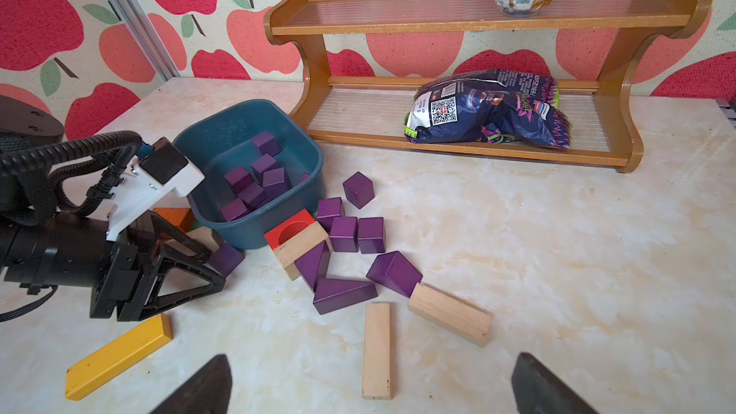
Input: Tell me how wide the yellow bar is. Use cm.
Output: Roughly 3.3 centimetres
Input: Does the red arch block or the storage bin sit farther from the camera?
Output: The storage bin
Input: Find the real distance, not the image one, between the storage bin near (221, 117) and the yellow bar near (118, 355). Use cm.
Output: Roughly 32.5 centimetres
